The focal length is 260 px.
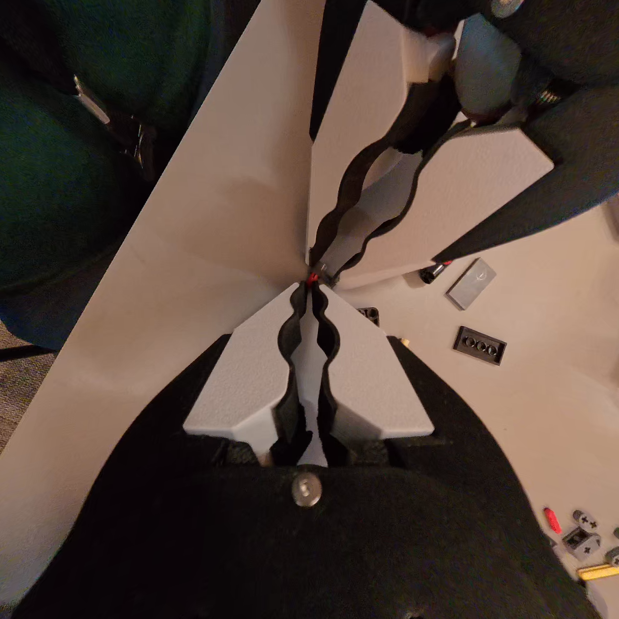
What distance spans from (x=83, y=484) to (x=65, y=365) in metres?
0.066

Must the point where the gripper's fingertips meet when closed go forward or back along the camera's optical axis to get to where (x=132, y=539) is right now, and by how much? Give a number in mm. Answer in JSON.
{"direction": "back", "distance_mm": 110}

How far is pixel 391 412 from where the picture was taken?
68mm

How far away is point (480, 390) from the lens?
0.551ft

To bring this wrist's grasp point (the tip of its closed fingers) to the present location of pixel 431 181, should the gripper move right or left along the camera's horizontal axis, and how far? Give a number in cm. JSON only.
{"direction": "right", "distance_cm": 3.8}

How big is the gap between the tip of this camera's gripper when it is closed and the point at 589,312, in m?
0.192

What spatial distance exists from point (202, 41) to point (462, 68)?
0.156m

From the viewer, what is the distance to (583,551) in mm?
166

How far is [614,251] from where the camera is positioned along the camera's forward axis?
178 mm

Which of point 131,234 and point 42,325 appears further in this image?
point 42,325

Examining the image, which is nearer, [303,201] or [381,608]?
[381,608]

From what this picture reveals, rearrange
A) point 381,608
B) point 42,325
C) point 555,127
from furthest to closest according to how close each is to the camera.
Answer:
point 42,325, point 555,127, point 381,608

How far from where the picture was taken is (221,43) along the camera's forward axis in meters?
0.166

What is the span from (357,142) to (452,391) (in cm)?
8.7

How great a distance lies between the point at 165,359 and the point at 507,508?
0.155 metres

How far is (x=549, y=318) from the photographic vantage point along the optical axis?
0.173 meters

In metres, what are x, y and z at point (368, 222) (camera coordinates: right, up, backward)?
(0.036, 0.054, -0.160)

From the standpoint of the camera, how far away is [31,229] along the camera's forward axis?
0.138 meters

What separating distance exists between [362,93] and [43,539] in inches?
10.09

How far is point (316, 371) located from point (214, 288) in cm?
7.8

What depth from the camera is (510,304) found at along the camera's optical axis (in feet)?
0.559

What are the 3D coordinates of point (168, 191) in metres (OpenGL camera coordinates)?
(-0.080, 0.067, -0.148)

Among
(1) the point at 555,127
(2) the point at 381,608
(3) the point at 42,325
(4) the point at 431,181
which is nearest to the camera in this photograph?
(2) the point at 381,608

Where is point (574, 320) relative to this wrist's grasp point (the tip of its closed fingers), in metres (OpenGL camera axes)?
(0.178, -0.023, -0.023)

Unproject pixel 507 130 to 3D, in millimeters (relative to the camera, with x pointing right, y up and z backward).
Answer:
(50, 46, -66)

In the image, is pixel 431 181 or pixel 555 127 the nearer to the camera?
pixel 555 127

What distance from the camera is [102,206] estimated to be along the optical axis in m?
0.159
